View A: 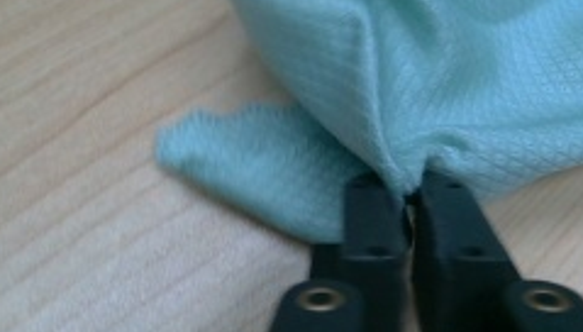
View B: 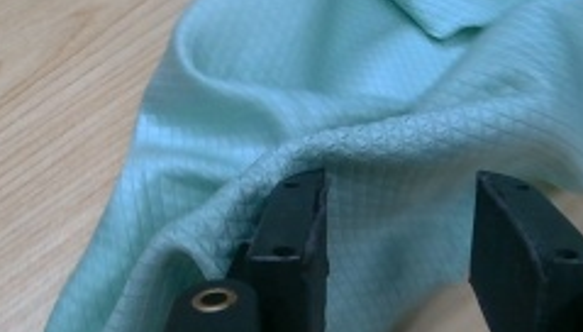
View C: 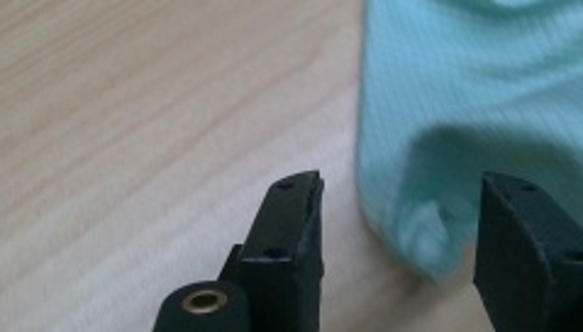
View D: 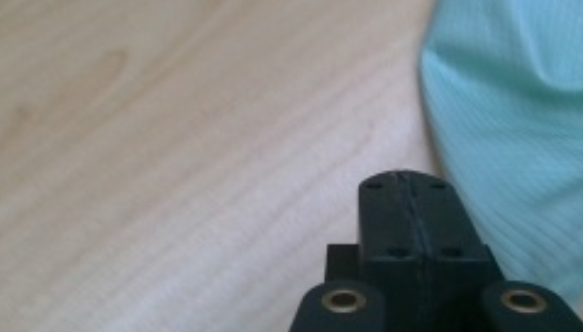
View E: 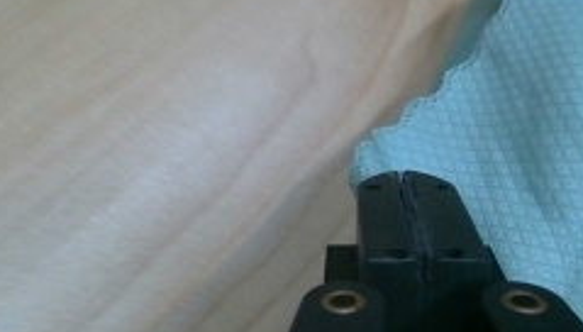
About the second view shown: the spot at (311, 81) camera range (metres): 0.146
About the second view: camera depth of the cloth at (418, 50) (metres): 0.167
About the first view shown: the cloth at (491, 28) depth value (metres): 0.118
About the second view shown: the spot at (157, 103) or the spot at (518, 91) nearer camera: spot at (518, 91)
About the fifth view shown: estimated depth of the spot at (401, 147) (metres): 0.109
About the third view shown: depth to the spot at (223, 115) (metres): 0.163
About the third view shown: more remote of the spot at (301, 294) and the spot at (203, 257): spot at (203, 257)
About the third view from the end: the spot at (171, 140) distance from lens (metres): 0.162
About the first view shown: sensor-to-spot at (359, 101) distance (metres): 0.095
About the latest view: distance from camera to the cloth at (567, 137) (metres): 0.099
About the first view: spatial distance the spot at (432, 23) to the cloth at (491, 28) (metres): 0.023
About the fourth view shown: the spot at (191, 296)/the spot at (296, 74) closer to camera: spot at (191, 296)
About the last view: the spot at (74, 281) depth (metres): 0.133
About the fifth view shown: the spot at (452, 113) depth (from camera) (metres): 0.115
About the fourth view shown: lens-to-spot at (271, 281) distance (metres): 0.168
